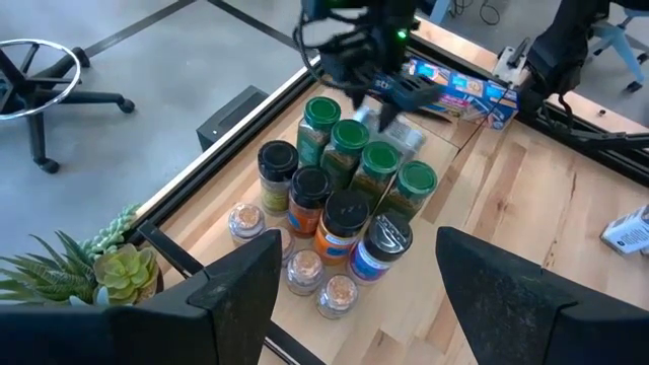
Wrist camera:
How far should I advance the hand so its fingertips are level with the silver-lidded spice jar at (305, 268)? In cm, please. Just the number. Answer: 19.5
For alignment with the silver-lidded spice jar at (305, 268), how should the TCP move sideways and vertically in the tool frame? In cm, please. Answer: left 3.2, then down 14.2
